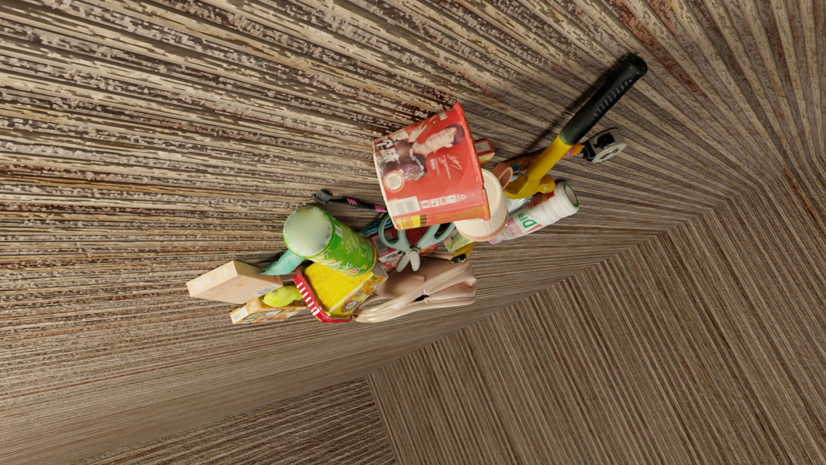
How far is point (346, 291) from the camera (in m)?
0.967
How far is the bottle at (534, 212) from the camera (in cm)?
120.2
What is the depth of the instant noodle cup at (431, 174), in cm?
67.6
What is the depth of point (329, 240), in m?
0.834
